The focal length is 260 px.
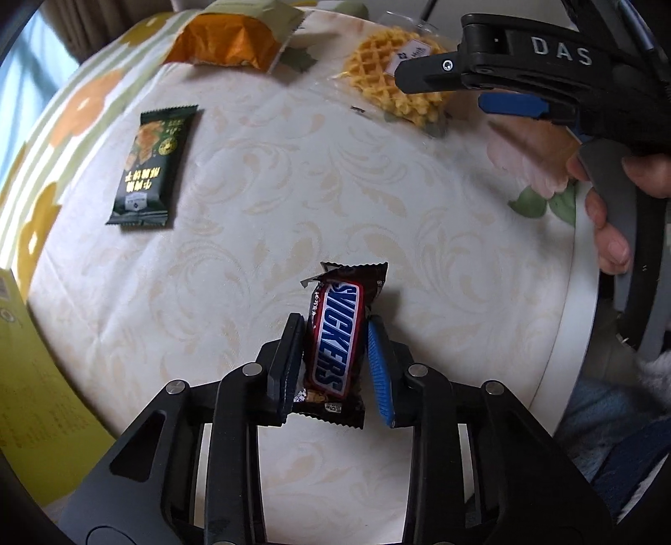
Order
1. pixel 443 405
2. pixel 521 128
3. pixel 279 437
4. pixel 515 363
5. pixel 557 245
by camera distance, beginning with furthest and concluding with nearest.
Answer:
pixel 521 128 > pixel 557 245 > pixel 515 363 > pixel 279 437 > pixel 443 405

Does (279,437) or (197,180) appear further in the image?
(197,180)

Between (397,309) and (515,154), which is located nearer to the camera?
(397,309)

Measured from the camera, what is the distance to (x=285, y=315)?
0.416ft

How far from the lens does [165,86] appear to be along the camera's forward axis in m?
0.157

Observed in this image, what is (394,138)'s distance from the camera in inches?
6.23

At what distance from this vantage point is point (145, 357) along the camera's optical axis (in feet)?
0.367

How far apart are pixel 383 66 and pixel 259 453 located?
25.9cm

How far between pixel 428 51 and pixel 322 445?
0.860ft

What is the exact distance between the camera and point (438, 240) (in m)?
0.146

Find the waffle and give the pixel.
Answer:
(394, 90)

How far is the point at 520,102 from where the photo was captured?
0.122 meters

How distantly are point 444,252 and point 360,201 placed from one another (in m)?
0.058

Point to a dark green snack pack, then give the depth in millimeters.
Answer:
(153,166), 136 millimeters

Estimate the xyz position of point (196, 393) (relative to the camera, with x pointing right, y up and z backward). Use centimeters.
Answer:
(-4.6, -4.5, -6.8)

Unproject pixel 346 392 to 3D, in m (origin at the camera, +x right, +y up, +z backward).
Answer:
(0.005, -0.058, -0.102)

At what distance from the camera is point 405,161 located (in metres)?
0.155

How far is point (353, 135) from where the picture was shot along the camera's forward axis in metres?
0.155

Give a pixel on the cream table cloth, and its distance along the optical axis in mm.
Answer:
[260, 201], 139 mm

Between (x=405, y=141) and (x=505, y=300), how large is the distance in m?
0.125
